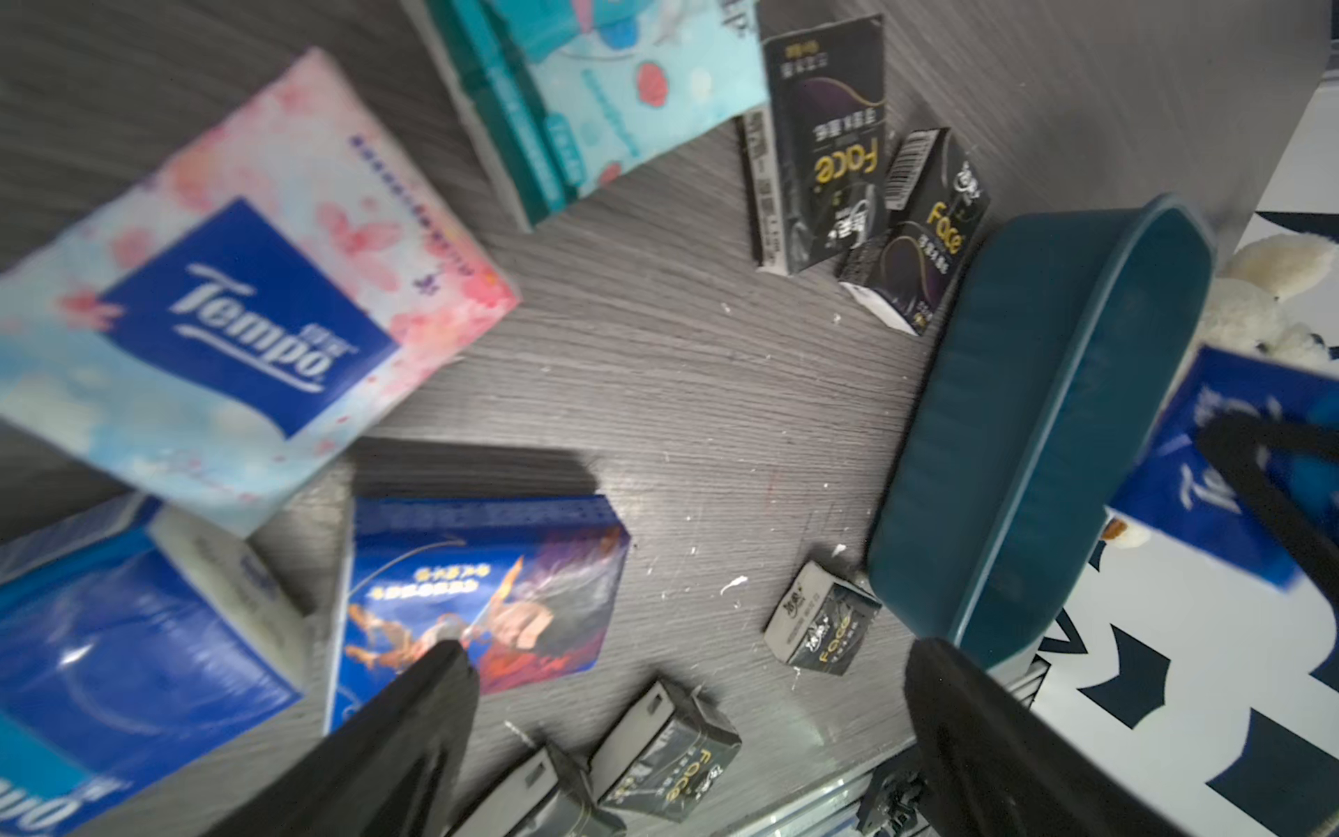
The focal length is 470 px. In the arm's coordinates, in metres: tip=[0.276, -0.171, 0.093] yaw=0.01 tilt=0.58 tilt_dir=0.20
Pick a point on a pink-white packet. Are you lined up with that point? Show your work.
Pink-white packet: pixel (240, 312)
Spot straight below the gripper: (575, 520)
Error right in the picture ≈ -0.059 m
Error up in the picture ≈ 0.067 m
Picture right, in the arm's axes = (cos(yaw), sin(yaw)) = (cos(0.01), sin(0.01)) = (1.000, 0.010)
Picture up, in the arm's axes = (-sin(yaw), cos(yaw)) = (-0.010, 1.000)
Move = error right × picture right + error up × picture up = -0.059 × (1.000, 0.010) + 0.067 × (-0.010, 1.000) = (-0.060, 0.066) m
New position = tip + move = (0.276, -0.171) + (-0.060, 0.066) = (0.216, -0.105) m
Distance to move = √((-0.060)² + 0.066²) = 0.089 m
Lined up (within 0.02 m)? 0.089 ≥ 0.02, so no
